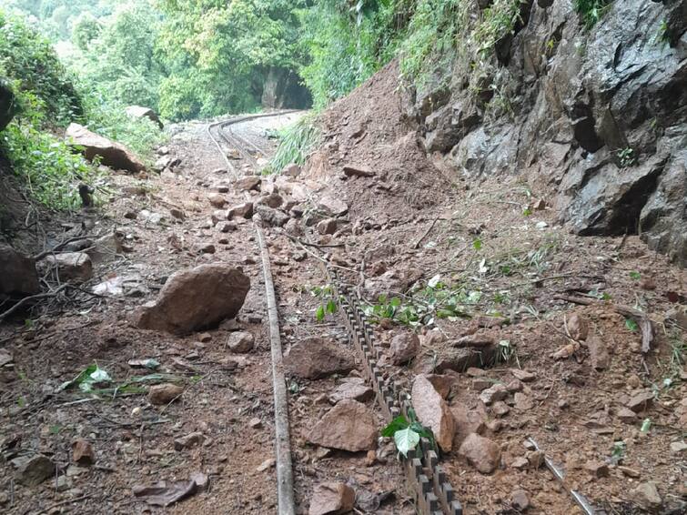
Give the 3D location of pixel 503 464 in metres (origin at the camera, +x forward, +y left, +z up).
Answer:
(2.85, -0.87, -1.13)

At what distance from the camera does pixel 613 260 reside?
14.7 feet

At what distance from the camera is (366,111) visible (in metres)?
9.91

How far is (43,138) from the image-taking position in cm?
746

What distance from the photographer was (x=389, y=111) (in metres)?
9.35

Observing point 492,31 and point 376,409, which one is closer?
point 376,409

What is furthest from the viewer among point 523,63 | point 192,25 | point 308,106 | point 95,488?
point 308,106

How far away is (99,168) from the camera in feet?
27.8

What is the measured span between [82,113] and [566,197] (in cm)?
990

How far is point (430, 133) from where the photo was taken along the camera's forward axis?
26.8 feet

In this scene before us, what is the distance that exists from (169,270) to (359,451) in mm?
3442

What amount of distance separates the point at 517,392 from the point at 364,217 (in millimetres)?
4097

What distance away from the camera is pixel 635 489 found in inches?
101

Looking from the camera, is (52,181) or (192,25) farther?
(192,25)

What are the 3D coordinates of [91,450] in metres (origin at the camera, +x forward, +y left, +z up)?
(2.92, 1.41, -1.08)

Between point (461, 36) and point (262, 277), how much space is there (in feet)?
15.6

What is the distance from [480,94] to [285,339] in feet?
15.3

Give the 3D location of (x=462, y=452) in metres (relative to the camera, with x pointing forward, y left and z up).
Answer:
(2.89, -0.66, -1.08)

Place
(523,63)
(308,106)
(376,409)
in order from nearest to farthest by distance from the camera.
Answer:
1. (376,409)
2. (523,63)
3. (308,106)

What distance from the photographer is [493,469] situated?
281 cm

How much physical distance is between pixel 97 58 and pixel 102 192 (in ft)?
63.9

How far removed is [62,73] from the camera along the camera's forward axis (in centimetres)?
1095

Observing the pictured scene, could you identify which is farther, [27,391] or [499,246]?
[499,246]
